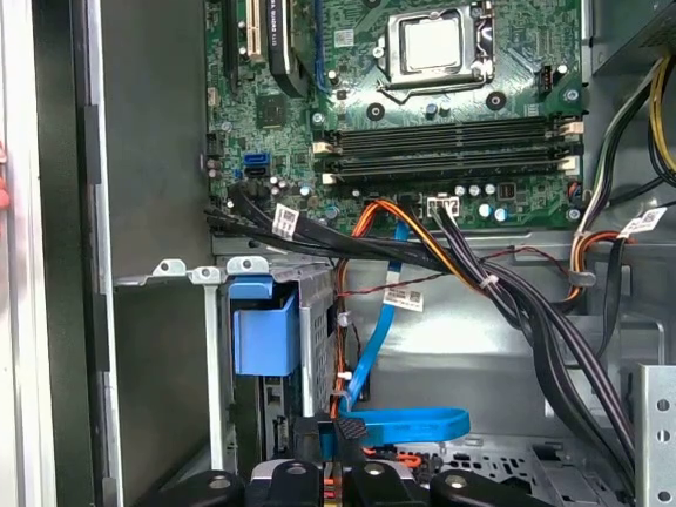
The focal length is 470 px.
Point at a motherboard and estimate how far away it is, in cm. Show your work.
Pixel: (421, 89)
Edge pixels: (208, 102), (583, 102)
Size in pixels = 583 - 208 = 375 px
True size ≈ 24.6 cm
Distance = focal length * true size / size in pixels = 470 * 24.6 / 375 = 30.8 cm
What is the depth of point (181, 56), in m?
0.30
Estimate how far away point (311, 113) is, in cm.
32.2
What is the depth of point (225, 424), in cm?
19.8
